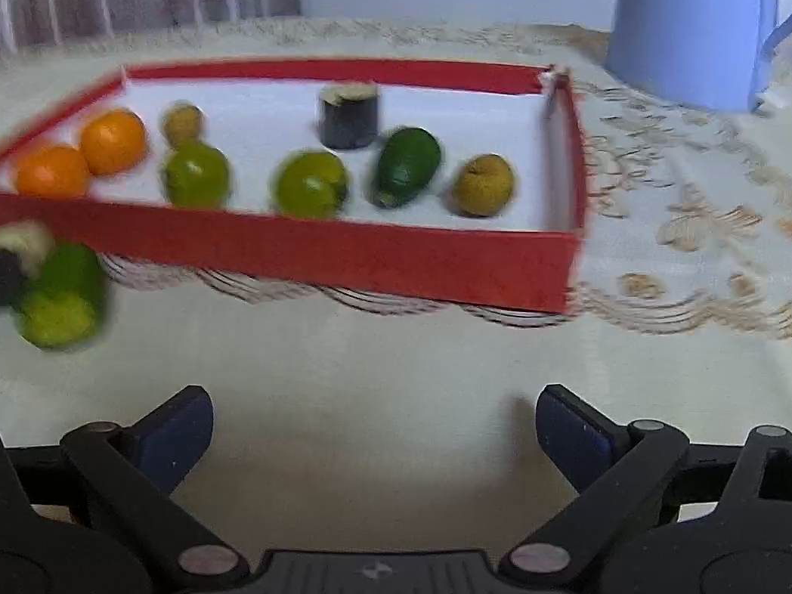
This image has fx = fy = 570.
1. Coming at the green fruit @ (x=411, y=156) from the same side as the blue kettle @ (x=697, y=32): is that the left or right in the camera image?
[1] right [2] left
[1]
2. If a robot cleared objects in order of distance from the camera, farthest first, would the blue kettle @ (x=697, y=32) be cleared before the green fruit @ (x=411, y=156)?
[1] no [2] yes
[2]
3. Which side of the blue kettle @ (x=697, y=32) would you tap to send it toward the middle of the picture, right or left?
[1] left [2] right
[2]
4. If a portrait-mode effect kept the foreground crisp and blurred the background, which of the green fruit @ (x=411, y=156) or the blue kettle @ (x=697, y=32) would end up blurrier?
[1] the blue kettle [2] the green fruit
[1]
